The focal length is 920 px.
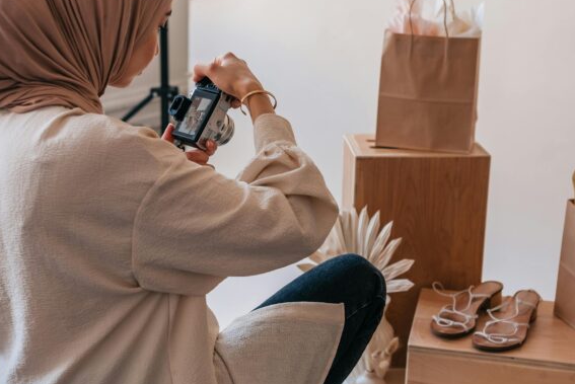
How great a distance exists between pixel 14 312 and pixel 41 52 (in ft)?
1.11

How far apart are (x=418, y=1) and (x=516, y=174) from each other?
763 mm

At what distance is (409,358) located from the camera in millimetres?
1902

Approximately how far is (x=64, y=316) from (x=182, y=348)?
162 mm

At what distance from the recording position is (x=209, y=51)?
3.55 metres

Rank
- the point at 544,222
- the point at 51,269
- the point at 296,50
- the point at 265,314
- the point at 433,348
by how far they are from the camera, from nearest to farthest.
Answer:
the point at 51,269 → the point at 265,314 → the point at 433,348 → the point at 544,222 → the point at 296,50

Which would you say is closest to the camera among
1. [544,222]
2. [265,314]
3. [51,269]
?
[51,269]

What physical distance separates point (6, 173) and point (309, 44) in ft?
6.75

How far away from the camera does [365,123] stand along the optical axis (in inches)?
117

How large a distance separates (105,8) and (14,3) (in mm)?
118

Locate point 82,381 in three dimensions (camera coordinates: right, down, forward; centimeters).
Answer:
(-26, 24, 120)

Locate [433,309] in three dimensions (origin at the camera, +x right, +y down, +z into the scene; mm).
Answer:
(327, 263, 2031)

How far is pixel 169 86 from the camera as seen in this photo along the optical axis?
3.83 meters

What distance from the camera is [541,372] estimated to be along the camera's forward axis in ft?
5.99

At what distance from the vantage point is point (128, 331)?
47.5 inches

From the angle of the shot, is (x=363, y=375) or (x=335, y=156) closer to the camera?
(x=363, y=375)

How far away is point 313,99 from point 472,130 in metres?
1.13

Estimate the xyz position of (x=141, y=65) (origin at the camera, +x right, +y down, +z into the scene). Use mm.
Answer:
(-216, -188, 1374)

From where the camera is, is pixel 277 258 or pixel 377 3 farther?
pixel 377 3

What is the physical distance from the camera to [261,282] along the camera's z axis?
2.70 metres

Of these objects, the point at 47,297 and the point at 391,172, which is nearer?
the point at 47,297

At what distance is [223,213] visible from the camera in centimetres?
118

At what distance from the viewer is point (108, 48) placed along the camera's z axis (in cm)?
129
